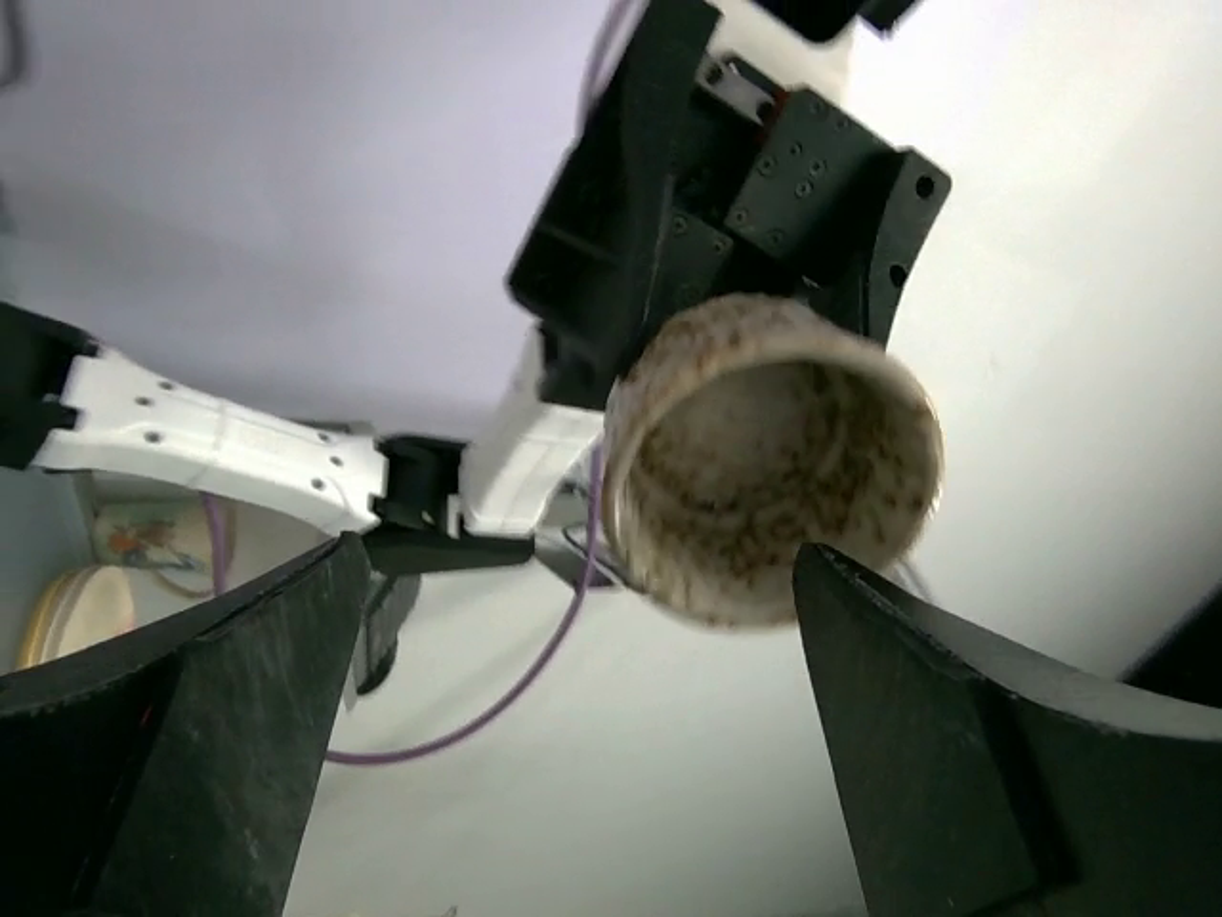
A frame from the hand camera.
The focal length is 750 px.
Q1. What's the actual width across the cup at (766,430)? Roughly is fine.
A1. Approx. 7 cm

